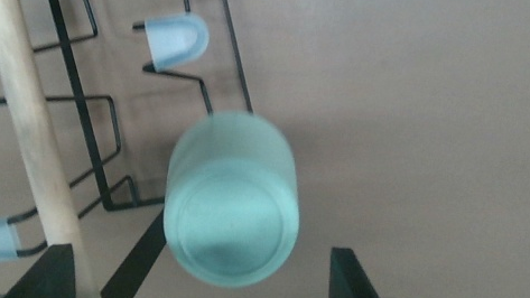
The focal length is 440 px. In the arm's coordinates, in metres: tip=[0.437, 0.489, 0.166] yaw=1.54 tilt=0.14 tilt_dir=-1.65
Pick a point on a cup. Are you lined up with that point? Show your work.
Cup: at (232, 204)
Going straight down, the gripper lands at: (213, 240)
Offset right in the picture ≈ 0.009 m
Offset up in the picture ≈ 0.016 m
Picture right, in the arm's axes = (cos(yaw), sin(yaw)) = (cos(1.54), sin(1.54)) = (0.031, 1.000)
Picture up, in the arm's axes = (-sin(yaw), cos(yaw)) = (-1.000, 0.031)
Move = offset right * picture right + offset up * picture up = 0.009 * (0.031, 1.000) + 0.016 * (-1.000, 0.031) = (-0.016, 0.009) m
Goal = tip + move = (0.437, 0.489) + (-0.016, 0.009) = (0.421, 0.498) m
Distance to move = sqrt((-0.016)^2 + 0.009^2) = 0.018 m
Lined up (within 0.02 m)? 0.018 < 0.02, so yes
